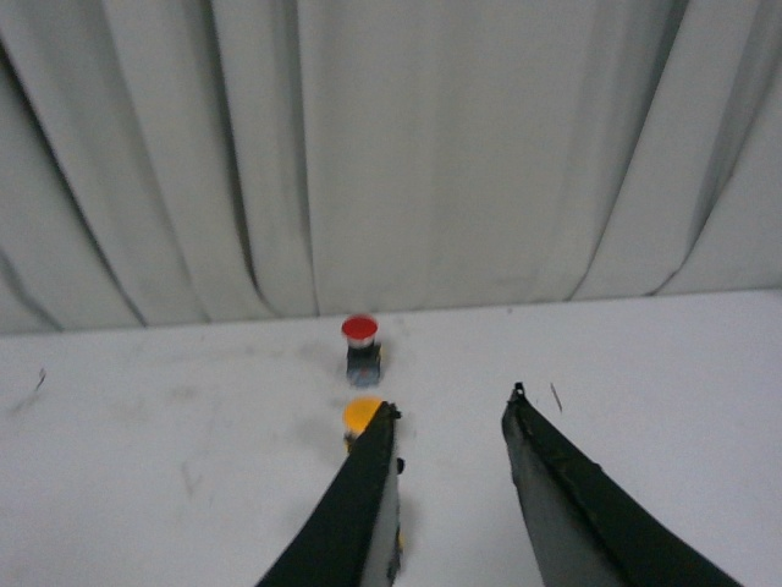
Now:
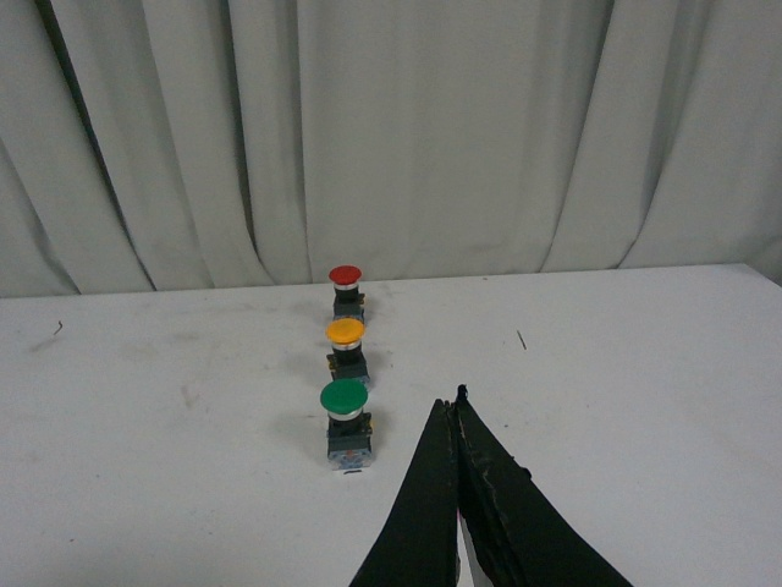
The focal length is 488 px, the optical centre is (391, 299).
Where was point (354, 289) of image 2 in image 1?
[370, 344]
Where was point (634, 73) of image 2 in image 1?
[700, 91]
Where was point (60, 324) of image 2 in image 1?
[42, 375]
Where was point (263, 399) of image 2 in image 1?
[273, 482]
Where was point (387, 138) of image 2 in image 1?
[406, 168]
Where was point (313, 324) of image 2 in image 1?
[324, 375]
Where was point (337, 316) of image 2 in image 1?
[350, 371]
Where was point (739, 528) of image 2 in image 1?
out of view
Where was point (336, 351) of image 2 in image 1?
[354, 437]
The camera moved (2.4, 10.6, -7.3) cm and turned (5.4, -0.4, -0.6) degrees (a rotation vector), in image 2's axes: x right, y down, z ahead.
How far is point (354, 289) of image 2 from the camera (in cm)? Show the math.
In image 1: (370, 344)
Lens distortion: small
With the camera's turn undone = (370, 344) rotated by (-5.4, 0.4, 0.6) degrees = (372, 391)
Shift in y = 391 - 289 = 102 px
Pixels from centre = 391 - 299 = 92 px
Depth = (focal length · move down - pixels from centre · move ahead) / shift = (488 · 10.6 - 92 · (-7.3)) / 102 = (5172.8 - (-671.6)) / 102 = 5844.4 / 102 = 57.3 cm
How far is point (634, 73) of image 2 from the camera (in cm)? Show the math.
In image 1: (700, 91)
Lens distortion: small
With the camera's turn undone = (700, 91) rotated by (-5.4, 0.4, 0.6) degrees = (696, 146)
Shift in y = 146 - 73 = 73 px
Pixels from centre = 146 - 299 = -153 px
Depth = (focal length · move down - pixels from centre · move ahead) / shift = (488 · 10.6 - (-153) · (-7.3)) / 73 = (5172.8 - 1116.9) / 73 = 4055.9 / 73 = 55.6 cm
